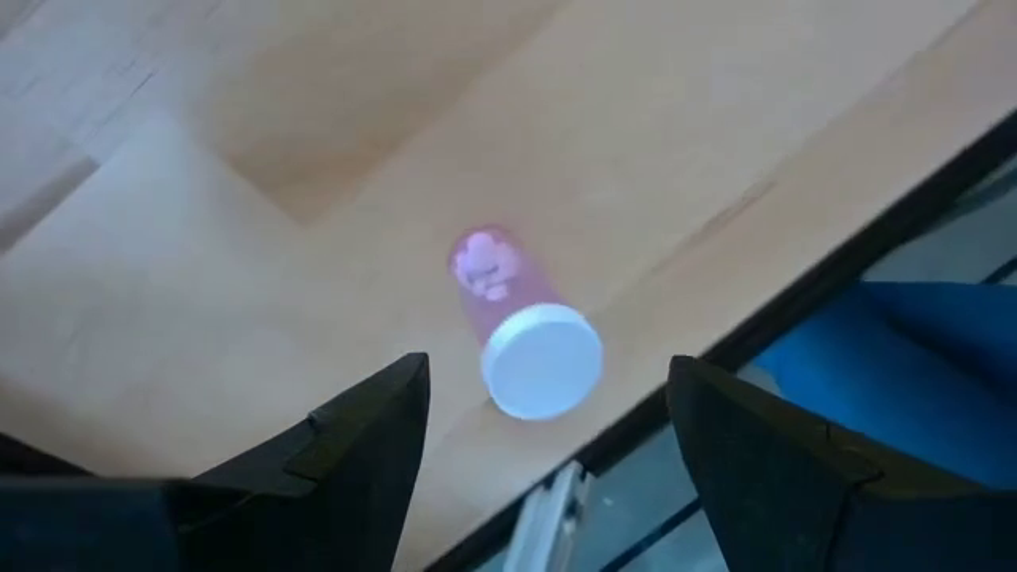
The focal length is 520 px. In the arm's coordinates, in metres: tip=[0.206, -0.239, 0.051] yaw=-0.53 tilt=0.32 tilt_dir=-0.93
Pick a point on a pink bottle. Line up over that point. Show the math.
Pink bottle: pixel (542, 356)
Where the gripper would land: (559, 379)
Error right in the image ≈ -0.004 m
Error up in the image ≈ 0.007 m
Image right, in the arm's axes = (cos(yaw), sin(yaw)) = (cos(-0.53), sin(-0.53)) = (0.863, -0.506)
Image up, in the arm's axes = (-sin(yaw), cos(yaw)) = (0.506, 0.863)
Move = error right * image right + error up * image up = -0.004 * (0.863, -0.506) + 0.007 * (0.506, 0.863) = (0.000, 0.008) m
Target = tip + move = (0.206, -0.239) + (0.000, 0.008) = (0.206, -0.231) m
Distance to move = sqrt(0.000^2 + 0.008^2) = 0.008 m
Already lined up (within 0.02 m)? 0.008 < 0.02, so yes
